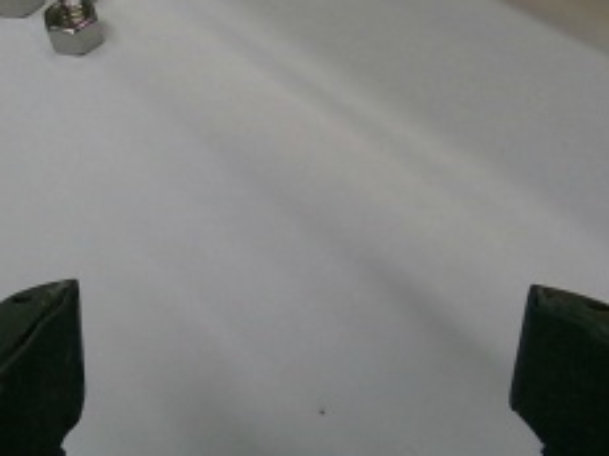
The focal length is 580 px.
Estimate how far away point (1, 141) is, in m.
0.22
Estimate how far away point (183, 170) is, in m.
0.20
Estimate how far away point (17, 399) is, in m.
0.07
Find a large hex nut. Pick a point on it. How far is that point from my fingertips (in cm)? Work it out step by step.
Where the fingertips would meet: pixel (287, 302), depth ~ 11.2 cm
Large hex nut: pixel (72, 25), depth ~ 23.1 cm
Ahead = object depth - fingertip depth = 23.1 - 11.2 = 11.9 cm
Right of the fingertips ~ -7.7 cm
Down from the fingertips ~ -10.5 cm
Distance = sqrt(ahead**2 + right**2 + down**2) = sqrt(11.9**2 + (-7.7)**2 + (-10.5)**2) = 17.6 cm
